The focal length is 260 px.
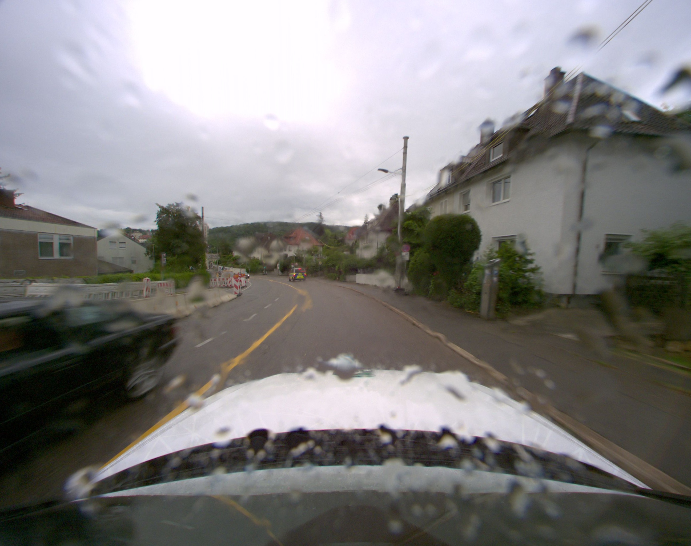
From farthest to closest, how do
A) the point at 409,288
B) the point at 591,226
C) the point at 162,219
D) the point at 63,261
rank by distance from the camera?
1. the point at 162,219
2. the point at 63,261
3. the point at 409,288
4. the point at 591,226

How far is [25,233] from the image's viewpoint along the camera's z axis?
1977 centimetres

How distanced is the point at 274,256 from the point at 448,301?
7448 centimetres

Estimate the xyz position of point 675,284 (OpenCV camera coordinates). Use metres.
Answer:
(9.46, 0.36, 7.52)

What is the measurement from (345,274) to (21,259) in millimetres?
27866

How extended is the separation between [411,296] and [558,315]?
661cm

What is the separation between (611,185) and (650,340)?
6165 millimetres

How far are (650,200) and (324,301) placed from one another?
533 inches

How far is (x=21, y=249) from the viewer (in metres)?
19.5

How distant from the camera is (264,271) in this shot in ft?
243

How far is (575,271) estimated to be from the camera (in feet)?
30.0

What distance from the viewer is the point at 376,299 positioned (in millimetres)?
12916

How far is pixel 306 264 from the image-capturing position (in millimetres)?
52185

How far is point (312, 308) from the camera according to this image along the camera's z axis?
35.5ft

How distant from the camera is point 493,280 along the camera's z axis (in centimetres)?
748

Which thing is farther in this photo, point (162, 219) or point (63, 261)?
point (162, 219)

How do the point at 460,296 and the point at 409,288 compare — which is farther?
the point at 409,288

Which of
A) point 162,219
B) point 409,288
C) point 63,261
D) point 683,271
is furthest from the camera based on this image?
point 162,219

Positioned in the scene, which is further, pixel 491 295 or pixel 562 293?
pixel 562 293

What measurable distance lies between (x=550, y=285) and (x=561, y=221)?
7.34 ft

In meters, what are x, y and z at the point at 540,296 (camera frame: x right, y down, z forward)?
(6.66, 0.87, 9.06)

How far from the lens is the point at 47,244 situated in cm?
2214

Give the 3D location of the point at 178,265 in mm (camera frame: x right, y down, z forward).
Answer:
(-18165, -632, 27355)
